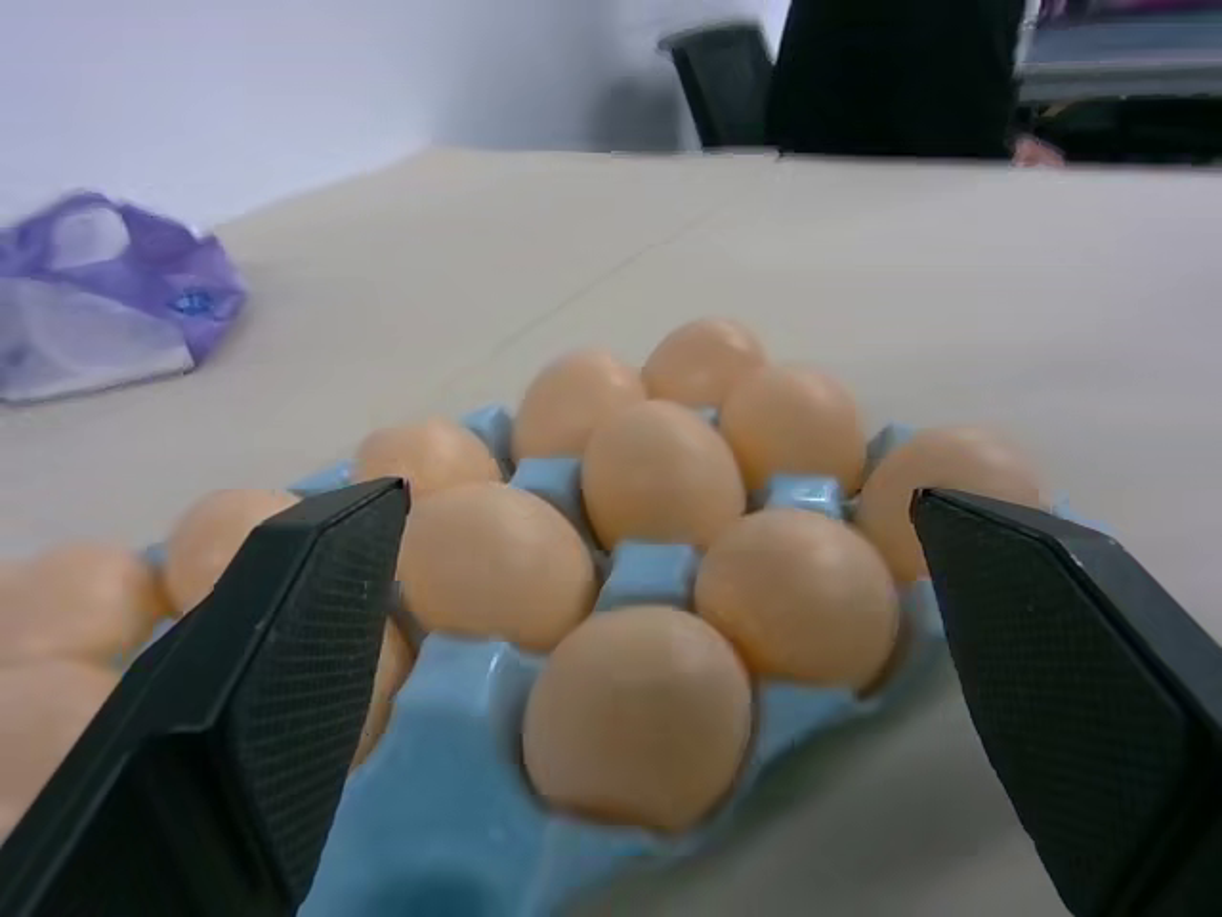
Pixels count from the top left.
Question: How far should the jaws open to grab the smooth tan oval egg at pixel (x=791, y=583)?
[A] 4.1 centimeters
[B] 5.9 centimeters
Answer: A

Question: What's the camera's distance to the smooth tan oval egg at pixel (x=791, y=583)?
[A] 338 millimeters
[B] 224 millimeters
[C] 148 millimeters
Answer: C

